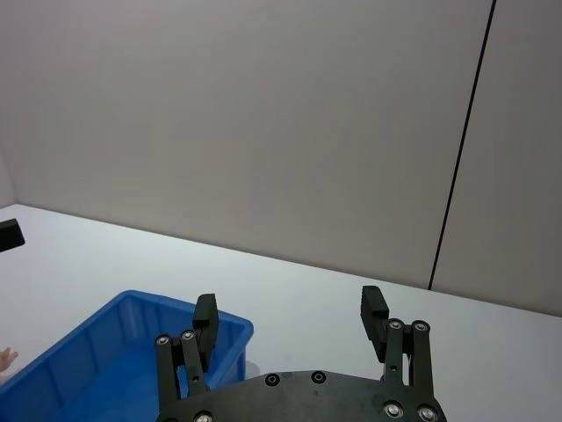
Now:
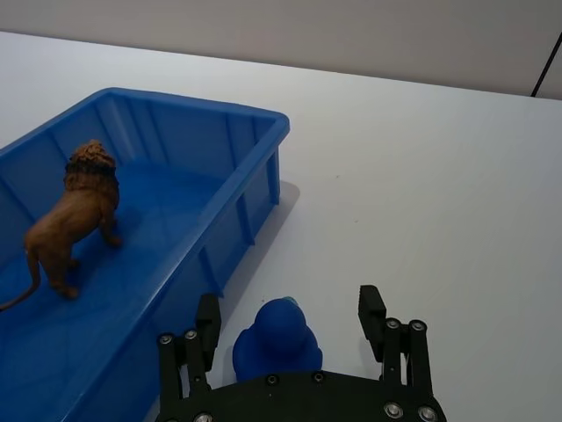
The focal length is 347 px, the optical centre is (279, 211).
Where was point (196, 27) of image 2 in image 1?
[188, 222]
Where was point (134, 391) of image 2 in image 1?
out of view
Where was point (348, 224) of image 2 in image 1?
hidden
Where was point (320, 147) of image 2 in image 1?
[277, 330]
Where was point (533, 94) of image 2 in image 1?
[429, 288]
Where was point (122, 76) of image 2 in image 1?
[126, 257]
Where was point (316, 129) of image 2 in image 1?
[275, 314]
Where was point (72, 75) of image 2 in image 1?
[84, 253]
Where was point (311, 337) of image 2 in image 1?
out of view
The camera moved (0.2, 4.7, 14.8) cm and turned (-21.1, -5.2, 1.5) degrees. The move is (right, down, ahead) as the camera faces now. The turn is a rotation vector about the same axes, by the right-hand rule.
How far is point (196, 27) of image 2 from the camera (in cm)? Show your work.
In image 1: (188, 222)
Lens distortion: small
With the camera's turn undone = (188, 222) rotated by (21.1, 5.2, -1.5) degrees = (216, 93)
Disparity in y = 93 - 27 = 66 px
Pixels from centre = 93 - 211 = -118 px
Depth = (focal length * move down - pixels from centre * move ahead) / disparity = (347 * 4.7 - (-118) * 14.8) / 66 = (1630.9 - (-1746.4)) / 66 = 3377.3 / 66 = 51.2 cm
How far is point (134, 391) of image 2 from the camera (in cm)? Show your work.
In image 1: out of view, so can't triangulate
Depth ≈ 16.5 cm
